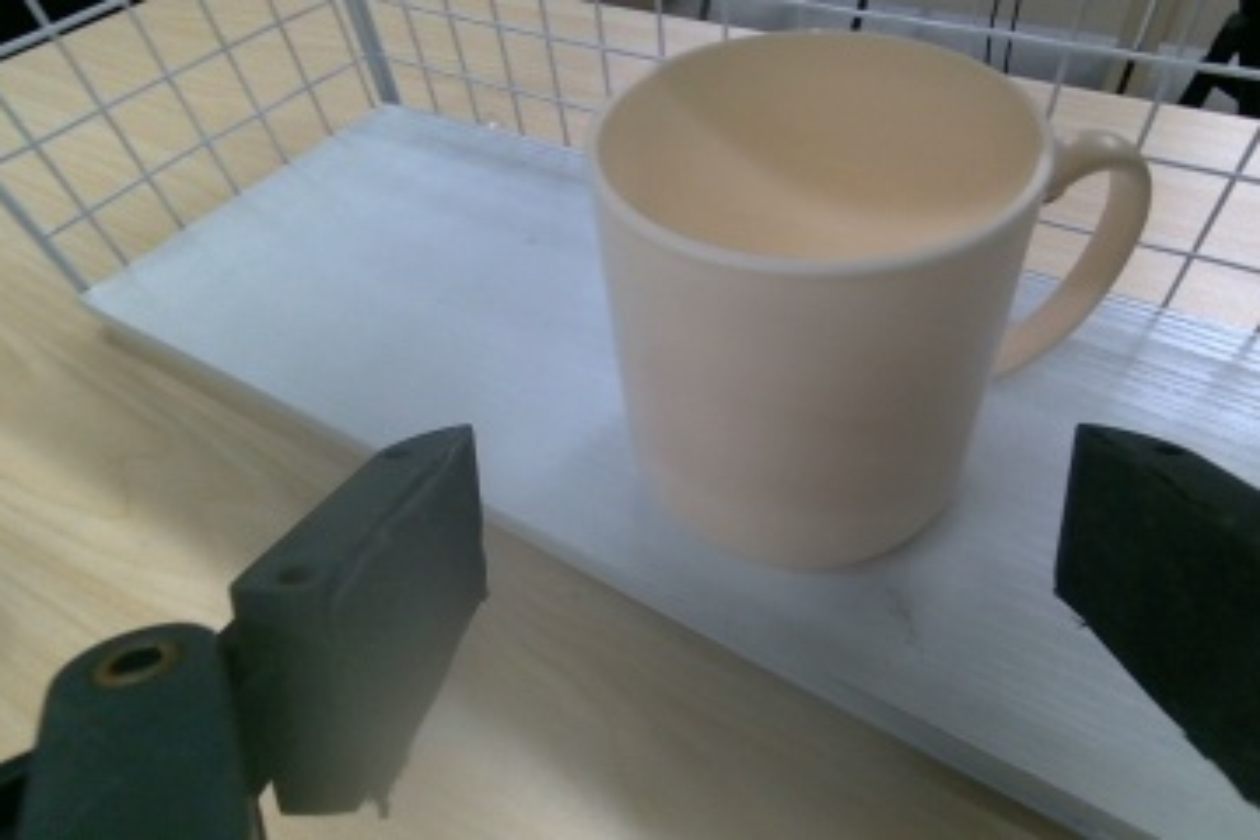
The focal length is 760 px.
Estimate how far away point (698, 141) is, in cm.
16.9
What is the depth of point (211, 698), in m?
0.06
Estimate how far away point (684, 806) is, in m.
0.16
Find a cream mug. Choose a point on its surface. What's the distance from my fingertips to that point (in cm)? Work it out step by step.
Where the fingertips would meet: pixel (762, 463), depth ≈ 11.2 cm
Cream mug: pixel (831, 166), depth ≈ 17.7 cm
Ahead = object depth - fingertip depth = 17.7 - 11.2 = 6.5 cm
Right of the fingertips ≈ 2.1 cm
Down from the fingertips ≈ -6.5 cm
Total distance = sqrt(ahead^2 + right^2 + down^2) = sqrt(6.5^2 + 2.1^2 + (-6.5)^2) = 9.4 cm
